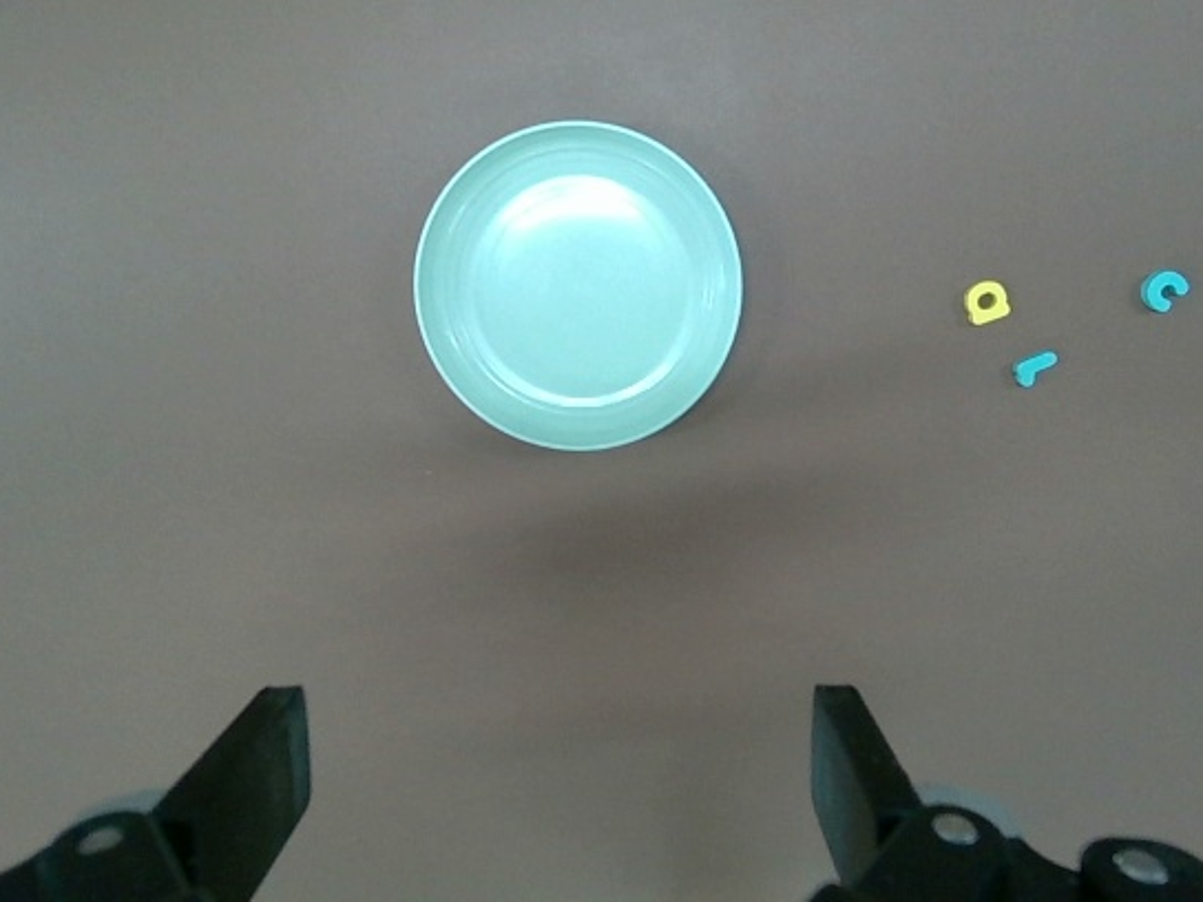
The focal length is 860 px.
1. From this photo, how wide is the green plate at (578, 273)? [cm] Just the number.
19.7
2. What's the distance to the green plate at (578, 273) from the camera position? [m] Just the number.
0.534
